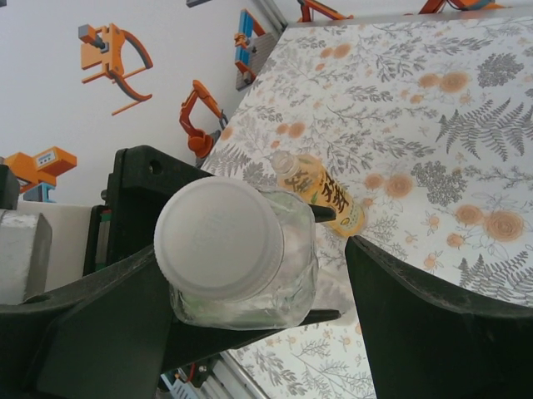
To put the yellow-orange bottle near (302, 174) on the opposite side of the white cap near (219, 236) in the camera's view, should it be moved right or left? -> Left.
If the items were numbered upward starting from the bottom of the picture, which of the yellow-orange bottle near (302, 174) or the white cap near (219, 236) gets the smaller number? -> The white cap.
If the photo were cut vertically halfway between the white cap near (219, 236) and the yellow-orange bottle near (302, 174), would the yellow-orange bottle near (302, 174) be on the right or left piece? -> Right.
Considering only the yellow-orange bottle near (302, 174) and the white cap near (219, 236), is the yellow-orange bottle near (302, 174) in the foreground or the background? -> The background.
